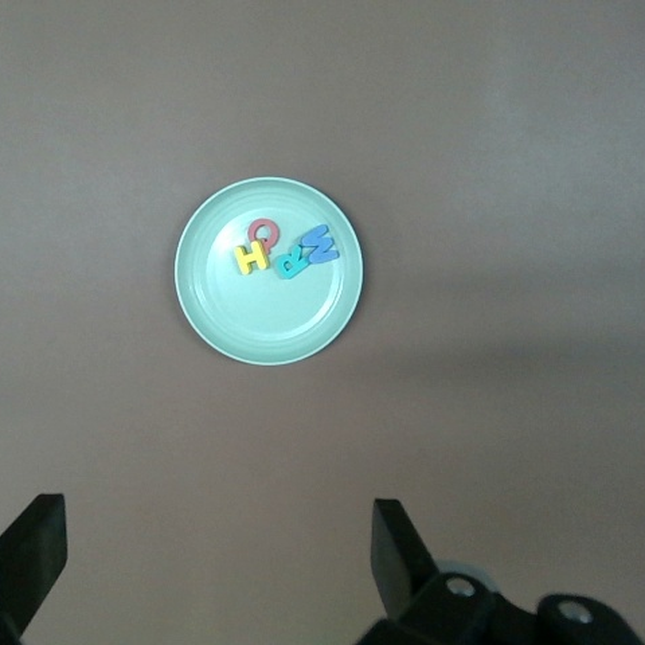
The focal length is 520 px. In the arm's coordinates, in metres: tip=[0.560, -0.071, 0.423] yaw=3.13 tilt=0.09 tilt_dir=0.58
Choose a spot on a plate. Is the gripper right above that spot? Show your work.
Plate: pixel (273, 312)
Spot straight below the gripper: (271, 331)
Gap right in the picture ≈ 0.003 m
Gap up in the picture ≈ 0.021 m
Picture right, in the arm's axes = (cos(yaw), sin(yaw)) = (cos(3.13), sin(3.13)) = (-1.000, 0.012)
Picture up, in the arm's axes = (-sin(yaw), cos(yaw)) = (-0.012, -1.000)
Move = gap right × picture right + gap up × picture up = 0.003 × (-1.000, 0.012) + 0.021 × (-0.012, -1.000) = (-0.003, -0.021) m
New position = tip + move = (0.560, -0.071) + (-0.003, -0.021) = (0.557, -0.092) m
Length of the move = √((-0.003)² + (-0.021)²) = 0.021 m
Lined up (within 0.02 m)? 0.021 ≥ 0.02, so no
